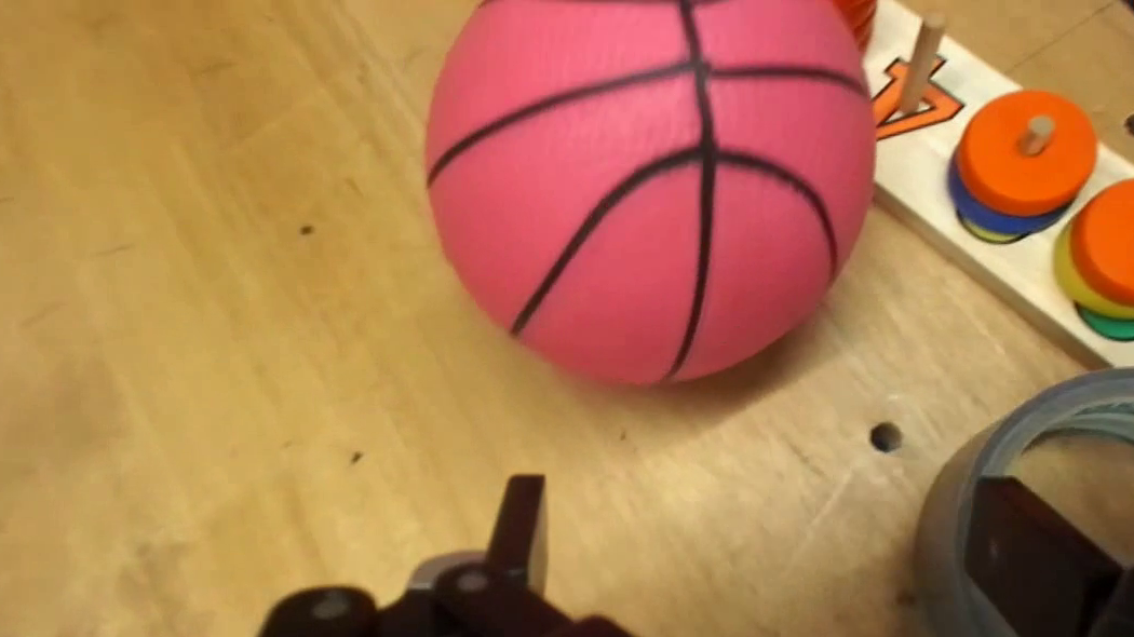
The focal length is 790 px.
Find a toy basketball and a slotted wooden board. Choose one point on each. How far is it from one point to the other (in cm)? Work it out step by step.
Toy basketball: at (653, 136), depth ≈ 16.4 cm
Slotted wooden board: at (1013, 268), depth ≈ 24.1 cm
Difference in the image plane ≈ 11.5 cm
Depth difference = 24.1 − 16.4 = 7.7 cm
Distance = √(difference in the image plane² + depth difference²) = √(11.5² + 7.7²) = 13.8 cm
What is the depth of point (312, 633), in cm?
10.2
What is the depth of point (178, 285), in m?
0.310
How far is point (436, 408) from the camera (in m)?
0.277
